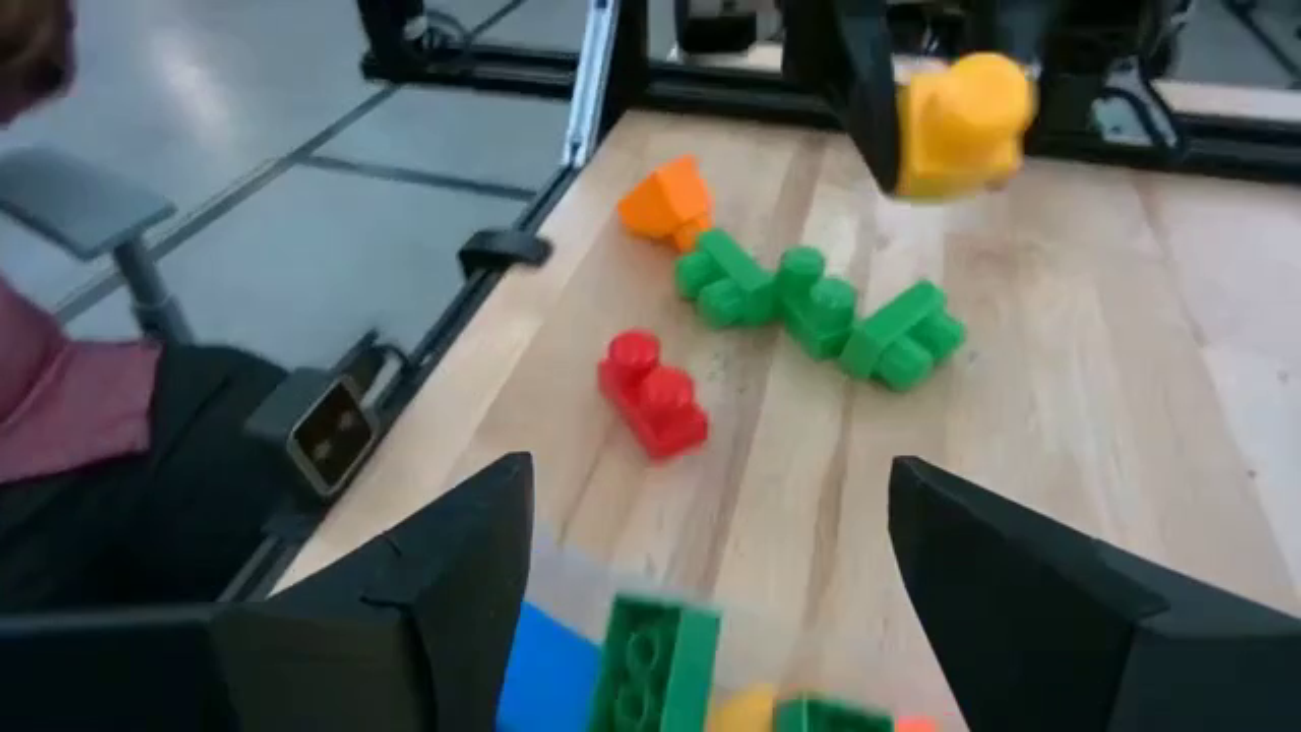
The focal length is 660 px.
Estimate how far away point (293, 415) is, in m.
0.282
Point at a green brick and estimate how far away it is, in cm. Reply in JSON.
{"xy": [661, 633], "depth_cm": 20.1}
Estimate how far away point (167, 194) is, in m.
2.077
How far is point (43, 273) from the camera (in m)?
1.754
